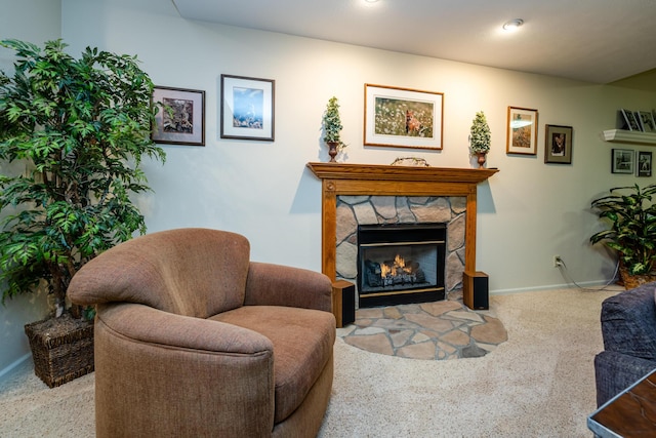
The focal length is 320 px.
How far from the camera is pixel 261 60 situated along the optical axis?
2707mm

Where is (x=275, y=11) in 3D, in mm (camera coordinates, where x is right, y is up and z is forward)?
(-401, 1573, 2406)

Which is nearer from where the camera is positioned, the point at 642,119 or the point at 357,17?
the point at 357,17

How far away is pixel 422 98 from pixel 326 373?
8.85 feet

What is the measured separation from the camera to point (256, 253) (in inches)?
109

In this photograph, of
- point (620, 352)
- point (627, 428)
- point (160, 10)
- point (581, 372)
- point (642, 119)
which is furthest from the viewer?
point (642, 119)

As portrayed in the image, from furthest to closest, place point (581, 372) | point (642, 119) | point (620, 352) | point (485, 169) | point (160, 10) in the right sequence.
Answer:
point (642, 119) > point (485, 169) > point (160, 10) > point (581, 372) > point (620, 352)

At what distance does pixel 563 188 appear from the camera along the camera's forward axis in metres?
3.67

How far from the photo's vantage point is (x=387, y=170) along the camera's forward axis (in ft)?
9.39

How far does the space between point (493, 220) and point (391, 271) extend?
1.28m

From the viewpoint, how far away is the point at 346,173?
2814mm

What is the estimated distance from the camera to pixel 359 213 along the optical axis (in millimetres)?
2949

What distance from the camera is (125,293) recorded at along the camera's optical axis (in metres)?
1.05

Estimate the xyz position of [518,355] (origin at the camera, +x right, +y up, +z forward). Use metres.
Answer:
(1.28, -0.92, 2.14)

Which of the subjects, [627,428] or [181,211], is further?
[181,211]

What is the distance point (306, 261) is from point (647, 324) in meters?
2.19

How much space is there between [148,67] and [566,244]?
15.2 ft

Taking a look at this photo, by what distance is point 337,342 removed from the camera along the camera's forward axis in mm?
2354

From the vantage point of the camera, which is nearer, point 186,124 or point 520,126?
point 186,124

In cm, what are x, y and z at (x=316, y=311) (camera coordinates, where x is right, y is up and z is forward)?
(-6, -47, 161)

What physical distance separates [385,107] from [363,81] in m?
0.32

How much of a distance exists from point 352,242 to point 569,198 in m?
2.75

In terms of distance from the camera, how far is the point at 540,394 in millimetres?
1710
